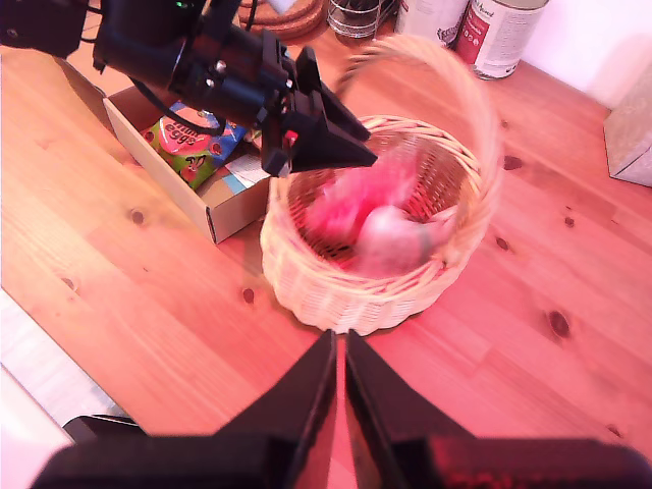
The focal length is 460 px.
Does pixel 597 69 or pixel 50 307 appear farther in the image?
pixel 597 69

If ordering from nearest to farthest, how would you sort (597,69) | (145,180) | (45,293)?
(45,293)
(145,180)
(597,69)

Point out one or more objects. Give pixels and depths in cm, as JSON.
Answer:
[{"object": "wooden table", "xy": [571, 347], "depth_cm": 48.1}]

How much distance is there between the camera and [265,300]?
0.475 m

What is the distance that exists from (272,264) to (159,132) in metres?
0.247

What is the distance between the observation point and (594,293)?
0.520 m

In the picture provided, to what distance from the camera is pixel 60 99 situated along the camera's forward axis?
0.595m

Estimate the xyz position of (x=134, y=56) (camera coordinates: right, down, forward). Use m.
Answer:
(-0.117, -0.112, 0.274)

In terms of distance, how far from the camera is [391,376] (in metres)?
0.100

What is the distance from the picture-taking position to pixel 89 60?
557mm

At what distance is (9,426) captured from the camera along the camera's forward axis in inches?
14.97

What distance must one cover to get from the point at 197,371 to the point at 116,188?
240mm

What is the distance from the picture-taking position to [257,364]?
0.439 m

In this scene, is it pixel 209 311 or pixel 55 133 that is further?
pixel 55 133

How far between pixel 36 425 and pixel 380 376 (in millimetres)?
402

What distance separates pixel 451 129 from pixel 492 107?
8.7 centimetres

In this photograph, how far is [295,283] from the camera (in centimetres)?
37.5

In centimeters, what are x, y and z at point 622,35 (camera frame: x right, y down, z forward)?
(39.8, -29.1, 63.1)
